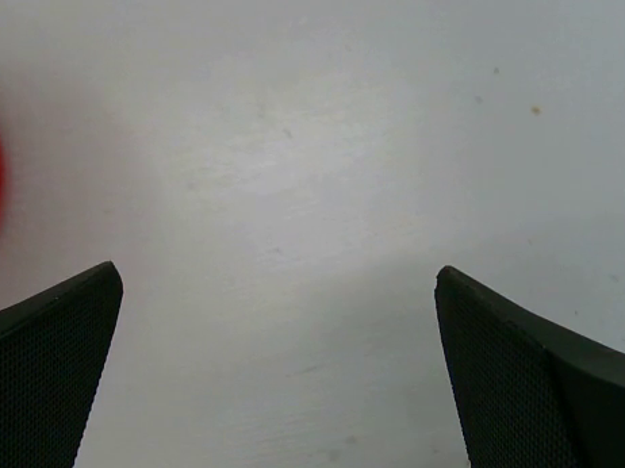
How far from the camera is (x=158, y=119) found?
1.233 feet

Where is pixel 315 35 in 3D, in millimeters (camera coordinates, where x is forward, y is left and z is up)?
(364, -2, 138)

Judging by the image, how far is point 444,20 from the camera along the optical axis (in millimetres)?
352

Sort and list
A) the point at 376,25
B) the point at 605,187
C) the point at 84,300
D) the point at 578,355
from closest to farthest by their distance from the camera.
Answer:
the point at 578,355 → the point at 84,300 → the point at 605,187 → the point at 376,25

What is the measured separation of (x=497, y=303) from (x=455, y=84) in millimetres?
265

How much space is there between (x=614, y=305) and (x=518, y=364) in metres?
0.27

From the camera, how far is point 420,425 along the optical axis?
336mm

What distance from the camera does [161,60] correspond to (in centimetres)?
37.9

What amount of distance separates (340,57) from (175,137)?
0.13 metres

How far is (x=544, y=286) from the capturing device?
1.088ft

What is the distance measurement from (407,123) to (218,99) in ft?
0.44

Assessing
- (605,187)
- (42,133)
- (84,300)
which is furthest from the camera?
(42,133)

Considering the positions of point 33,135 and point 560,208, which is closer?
point 560,208

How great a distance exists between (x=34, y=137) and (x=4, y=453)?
0.35m

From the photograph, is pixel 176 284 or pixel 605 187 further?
pixel 176 284

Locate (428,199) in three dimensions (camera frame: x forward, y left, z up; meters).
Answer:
(0.345, -0.075, 0.023)

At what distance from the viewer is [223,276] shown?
1.184 ft

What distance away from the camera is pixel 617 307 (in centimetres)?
32.5

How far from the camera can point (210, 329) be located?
0.36 metres

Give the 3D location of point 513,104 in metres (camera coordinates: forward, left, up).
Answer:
(0.342, -0.130, 0.084)

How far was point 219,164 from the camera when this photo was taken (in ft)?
1.20

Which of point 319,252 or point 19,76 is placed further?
point 19,76

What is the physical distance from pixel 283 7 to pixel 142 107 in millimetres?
124
